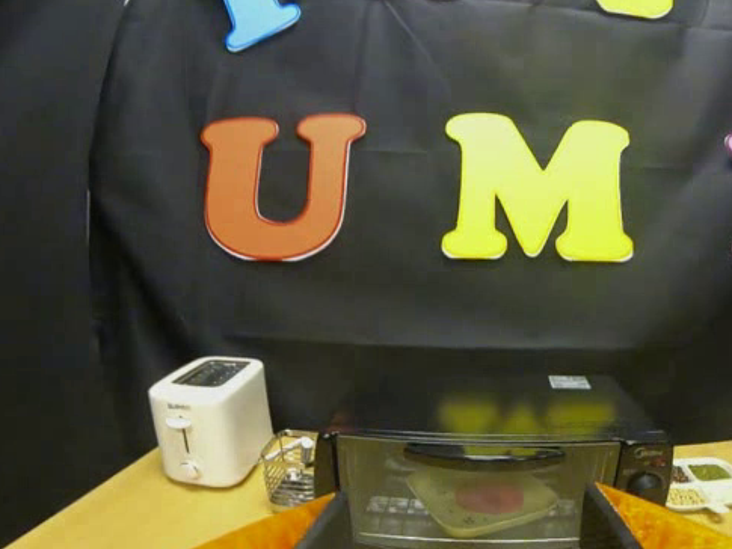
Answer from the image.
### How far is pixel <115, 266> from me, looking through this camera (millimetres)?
about 912 millimetres

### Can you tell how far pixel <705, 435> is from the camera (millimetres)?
about 683 millimetres

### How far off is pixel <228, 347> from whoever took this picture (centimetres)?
about 85.1 centimetres

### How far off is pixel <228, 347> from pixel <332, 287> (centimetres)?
about 23.7 centimetres

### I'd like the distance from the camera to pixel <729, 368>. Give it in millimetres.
about 673 millimetres

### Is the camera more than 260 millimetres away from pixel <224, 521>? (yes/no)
yes

